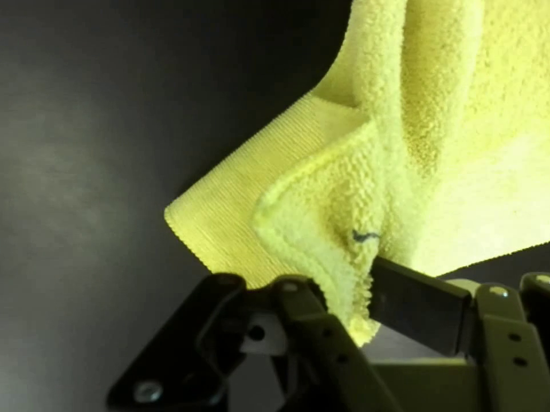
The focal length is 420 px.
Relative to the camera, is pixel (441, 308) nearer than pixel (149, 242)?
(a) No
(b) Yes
(b) Yes
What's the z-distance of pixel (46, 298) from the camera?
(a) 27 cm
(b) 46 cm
(a) 27 cm
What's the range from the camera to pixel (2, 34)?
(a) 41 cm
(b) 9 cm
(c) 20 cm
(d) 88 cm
(c) 20 cm
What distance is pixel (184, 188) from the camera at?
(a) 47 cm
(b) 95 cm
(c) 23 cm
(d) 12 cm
(c) 23 cm
